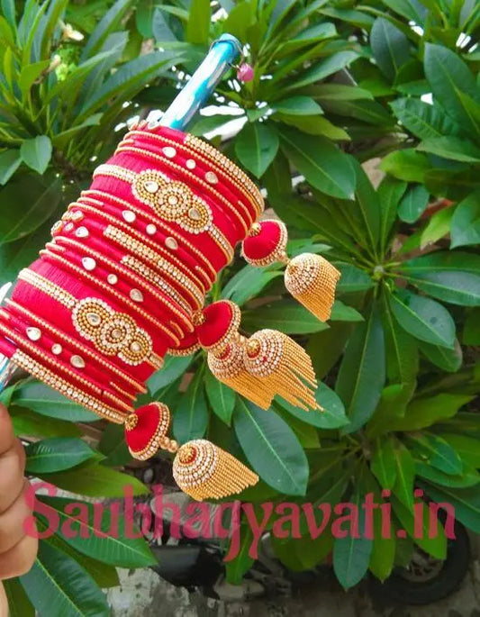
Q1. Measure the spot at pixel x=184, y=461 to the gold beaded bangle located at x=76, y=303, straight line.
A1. roughly 83 millimeters

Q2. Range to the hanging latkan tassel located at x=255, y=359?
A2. roughly 402 millimeters

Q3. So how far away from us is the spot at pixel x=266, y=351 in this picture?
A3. roughly 401 millimeters

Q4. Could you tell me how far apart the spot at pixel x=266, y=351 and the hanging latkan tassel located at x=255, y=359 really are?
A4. roughly 6 millimeters

